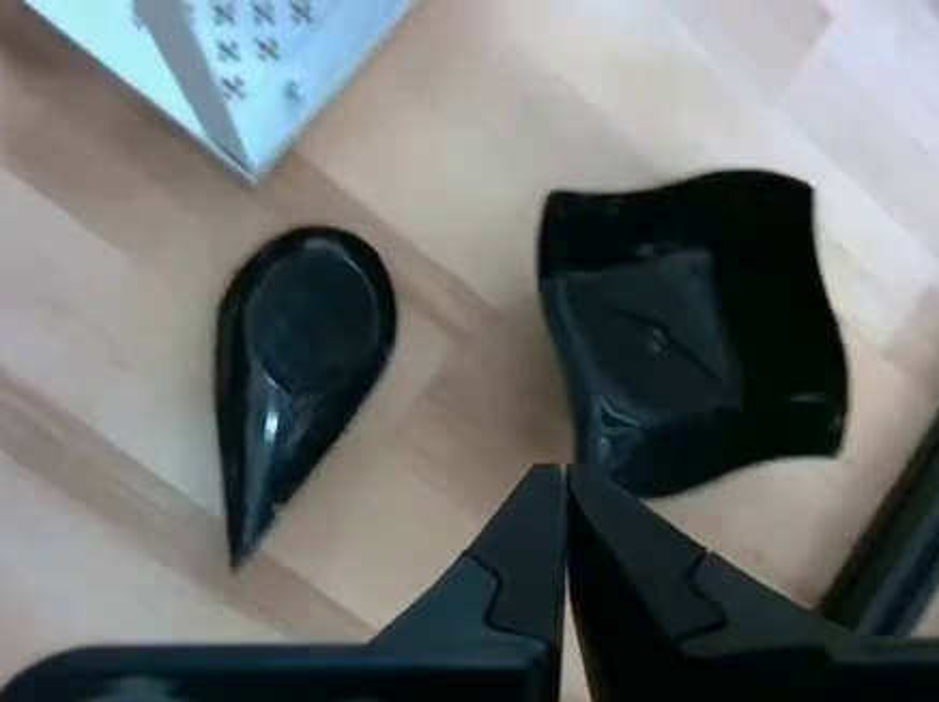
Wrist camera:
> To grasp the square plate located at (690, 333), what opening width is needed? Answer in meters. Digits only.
0.083
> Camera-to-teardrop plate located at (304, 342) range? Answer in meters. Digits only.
0.195
